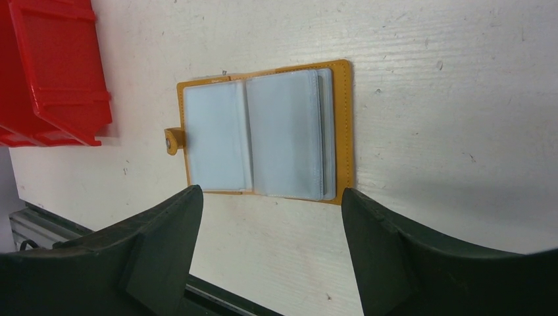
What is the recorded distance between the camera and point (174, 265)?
0.354ft

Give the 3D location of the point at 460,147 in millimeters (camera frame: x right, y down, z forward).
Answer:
(112, -6, 172)

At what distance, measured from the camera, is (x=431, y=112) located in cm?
17.7

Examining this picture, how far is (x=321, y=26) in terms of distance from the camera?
20.1 cm

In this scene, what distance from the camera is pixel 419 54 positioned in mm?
174

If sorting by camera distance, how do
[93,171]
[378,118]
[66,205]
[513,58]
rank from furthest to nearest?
[66,205], [93,171], [378,118], [513,58]

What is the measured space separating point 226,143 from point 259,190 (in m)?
0.05

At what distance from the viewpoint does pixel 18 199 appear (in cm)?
59.1

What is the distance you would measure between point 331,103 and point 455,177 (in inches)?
3.63

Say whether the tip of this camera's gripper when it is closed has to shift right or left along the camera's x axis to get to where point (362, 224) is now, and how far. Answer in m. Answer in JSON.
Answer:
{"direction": "right", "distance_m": 0.037}

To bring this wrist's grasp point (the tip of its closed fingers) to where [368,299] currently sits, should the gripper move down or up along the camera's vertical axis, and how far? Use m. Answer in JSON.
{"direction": "down", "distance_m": 0.036}

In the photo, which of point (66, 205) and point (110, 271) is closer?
point (110, 271)

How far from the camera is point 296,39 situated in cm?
21.2

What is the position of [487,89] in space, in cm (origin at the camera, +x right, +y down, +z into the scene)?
(12.0, -3.9, 16.0)

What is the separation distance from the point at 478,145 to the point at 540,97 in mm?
37

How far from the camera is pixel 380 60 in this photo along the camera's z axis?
0.610 ft

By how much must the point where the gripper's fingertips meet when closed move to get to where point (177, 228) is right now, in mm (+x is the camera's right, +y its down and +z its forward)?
(-36, 10, -38)

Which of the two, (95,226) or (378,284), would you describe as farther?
(95,226)

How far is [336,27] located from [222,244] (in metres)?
0.23

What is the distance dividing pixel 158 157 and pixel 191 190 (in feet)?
0.68

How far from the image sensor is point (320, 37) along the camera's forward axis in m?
0.20

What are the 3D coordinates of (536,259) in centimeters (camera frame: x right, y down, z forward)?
(3.9, 1.5, 4.2)

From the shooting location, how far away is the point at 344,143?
20.3 cm

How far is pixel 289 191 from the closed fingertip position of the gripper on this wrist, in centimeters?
7.4

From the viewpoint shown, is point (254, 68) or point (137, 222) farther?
point (254, 68)

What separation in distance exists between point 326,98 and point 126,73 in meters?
0.24

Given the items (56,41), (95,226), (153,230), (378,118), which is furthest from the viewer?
(95,226)
